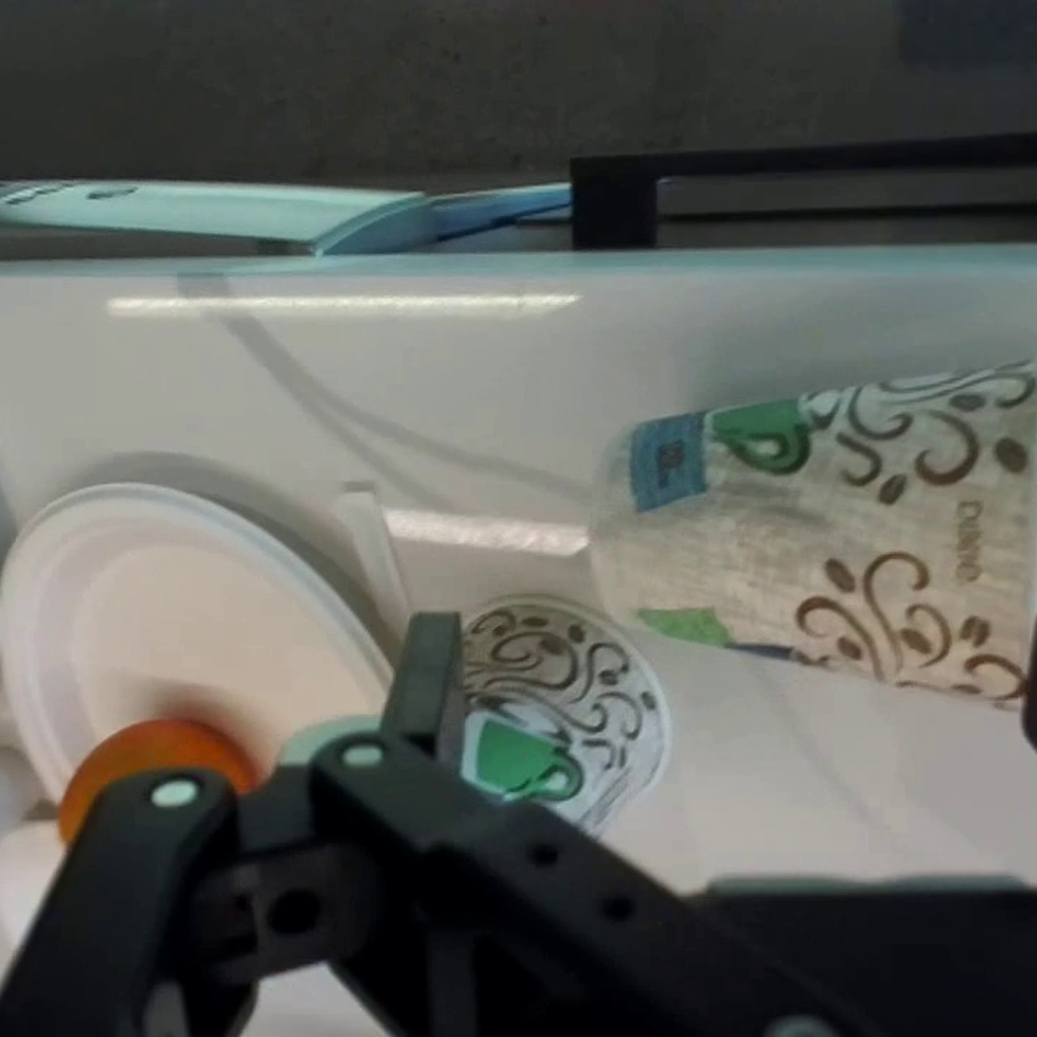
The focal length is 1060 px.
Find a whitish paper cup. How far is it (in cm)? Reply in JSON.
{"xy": [850, 530], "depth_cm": 24.0}
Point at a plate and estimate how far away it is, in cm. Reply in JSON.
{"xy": [172, 617], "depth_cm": 45.1}
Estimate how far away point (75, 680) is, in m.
0.494
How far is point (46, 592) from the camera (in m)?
0.465
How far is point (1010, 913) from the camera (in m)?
0.093
